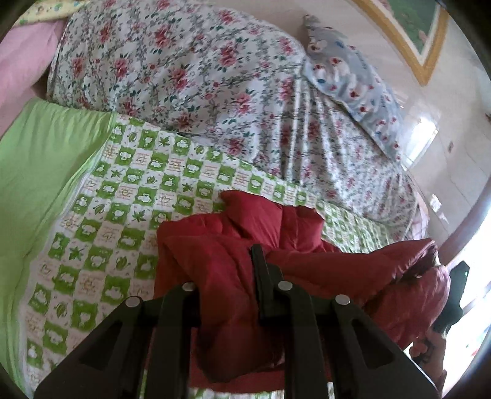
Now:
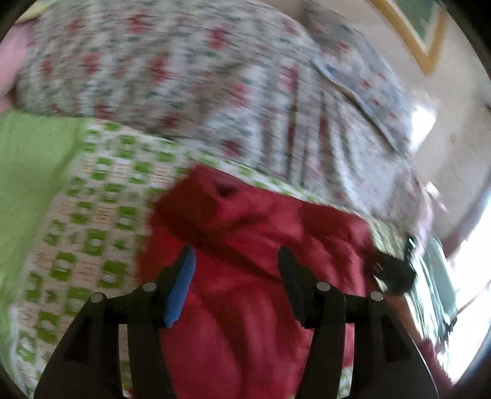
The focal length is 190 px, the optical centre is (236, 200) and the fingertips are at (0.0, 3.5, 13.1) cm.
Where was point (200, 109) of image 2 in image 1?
[210, 113]
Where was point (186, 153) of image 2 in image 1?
[197, 148]
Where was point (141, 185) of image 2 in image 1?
[157, 171]
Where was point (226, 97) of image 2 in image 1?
[232, 104]
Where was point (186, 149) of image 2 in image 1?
[196, 145]
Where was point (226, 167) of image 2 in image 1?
[229, 162]
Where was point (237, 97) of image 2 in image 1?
[241, 104]
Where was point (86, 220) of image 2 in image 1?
[110, 195]
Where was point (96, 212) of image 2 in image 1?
[118, 190]
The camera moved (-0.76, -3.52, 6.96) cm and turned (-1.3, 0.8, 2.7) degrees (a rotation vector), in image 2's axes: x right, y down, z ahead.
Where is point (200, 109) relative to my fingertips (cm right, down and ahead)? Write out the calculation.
Match in image 1: (210, 113)
Lens distortion: small
With the camera's turn undone = (210, 113) rotated by (1.3, -0.8, -2.7) degrees = (203, 109)
Disparity in x = 203 − 200 = 3 px, too small to triangulate
Depth by eye ≈ 30.3 cm
Right of the camera ≈ -6.3 cm
Down from the camera ≈ -16.1 cm
Offset = (right, down, depth) − fingertips = (-6.3, -16.1, 30.3) − (0.0, 3.5, 13.1) = (-6.3, -19.6, 17.2) cm
Between the fingers? no
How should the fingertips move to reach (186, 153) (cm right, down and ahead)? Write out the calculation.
Match in image 1: (197, 148)
Lens distortion: small
With the camera's turn undone = (197, 148) rotated by (1.3, -0.8, -2.7) degrees = (191, 145)
Disparity in y = 145 − 153 = -8 px, too small to triangulate
Depth by eye ≈ 34.5 cm
Right of the camera ≈ -9.5 cm
Down from the camera ≈ -9.1 cm
Offset = (right, down, depth) − fingertips = (-9.5, -9.1, 34.5) − (0.0, 3.5, 13.1) = (-9.5, -12.6, 21.4) cm
Between the fingers? no
